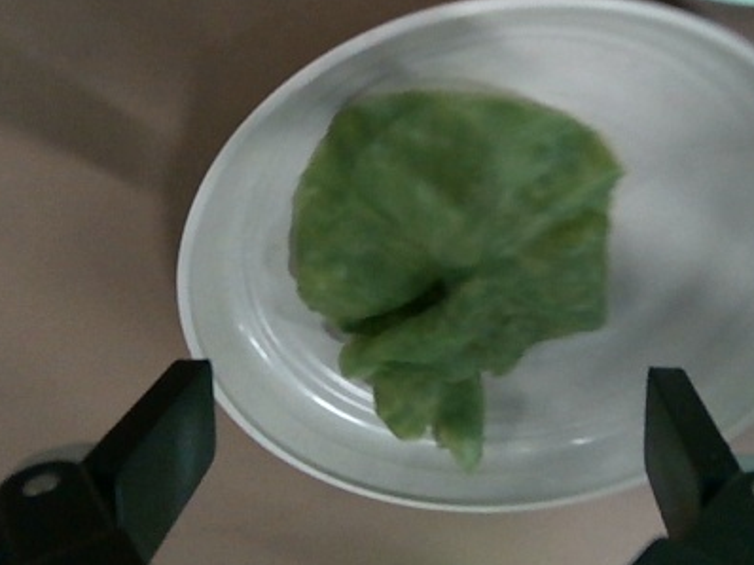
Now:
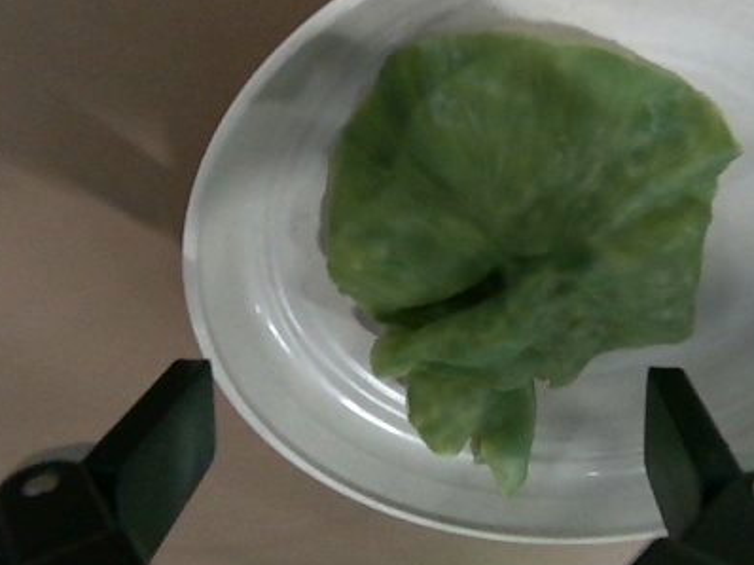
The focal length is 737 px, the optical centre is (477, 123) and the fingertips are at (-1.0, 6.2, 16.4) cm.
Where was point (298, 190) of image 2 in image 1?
[269, 228]
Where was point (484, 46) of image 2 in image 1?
[409, 103]
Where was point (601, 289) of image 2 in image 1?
[523, 290]
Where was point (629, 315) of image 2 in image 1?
[550, 310]
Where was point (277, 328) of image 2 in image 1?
[258, 344]
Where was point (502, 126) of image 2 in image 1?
[429, 165]
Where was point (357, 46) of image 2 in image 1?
[307, 112]
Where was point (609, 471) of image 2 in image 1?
[553, 445]
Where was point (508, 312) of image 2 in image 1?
[448, 315]
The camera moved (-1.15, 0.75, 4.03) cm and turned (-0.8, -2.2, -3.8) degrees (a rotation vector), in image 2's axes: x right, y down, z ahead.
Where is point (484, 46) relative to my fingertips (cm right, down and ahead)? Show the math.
Same point in image 1: (409, 103)
Lens distortion: small
With the camera's turn undone = (409, 103) rotated by (0.8, 2.2, 3.8) degrees = (439, 89)
Parallax in x = 439 − 484 = -45 px
Pixels from centre = 439 − 477 = -38 px
Depth = (focal length × move right − pixels from centre × move ahead) / parallax = (737 × (-1.15) − (-38) × 4.03) / (-45) = (-847.55 − (-153.14)) / (-45) = -694.41 / (-45) = 15.4 cm
Right of the camera = (x − centre x) × depth / focal length = (484 − 477) × 15.4 / 737 = 0.1 cm
Down from the camera = (y − centre y) × depth / focal length = (46 − 123) × 15.4 / 737 = -1.6 cm
From the fingertips = (right, down, depth) − fingertips = (0.1, -1.6, 15.4) − (-1.0, 6.2, 16.4) = (1.1, -7.8, -1.0) cm
If I closed now, would that point be between the fingertips? no
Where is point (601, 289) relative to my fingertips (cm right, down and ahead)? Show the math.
Same point in image 1: (523, 290)
Lens distortion: small
With the camera's turn undone = (523, 290) rotated by (0.8, 2.2, 3.8) degrees = (540, 283)
Parallax in x = 540 − 601 = -61 px
Pixels from centre = 540 − 477 = 63 px
Depth = (focal length × move right − pixels from centre × move ahead) / parallax = (737 × (-1.15) − 63 × 4.03) / (-61) = (-847.55 − 253.89) / (-61) = -1101.44 / (-61) = 18.1 cm
Right of the camera = (x − centre x) × depth / focal length = (601 − 477) × 18.1 / 737 = 3.0 cm
Down from the camera = (y − centre y) × depth / focal length = (289 − 123) × 18.1 / 737 = 4.1 cm
From the fingertips = (right, down, depth) − fingertips = (3.0, 4.1, 18.1) − (-1.0, 6.2, 16.4) = (4.0, -2.1, 1.7) cm
If I closed now, would that point be between the fingertips? no
